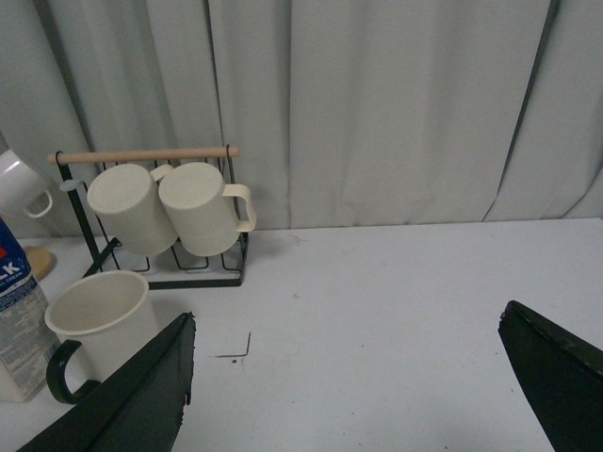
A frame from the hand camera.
I need the distance between the fingertips and the cup located at [126, 324]. (in mm) -> 307
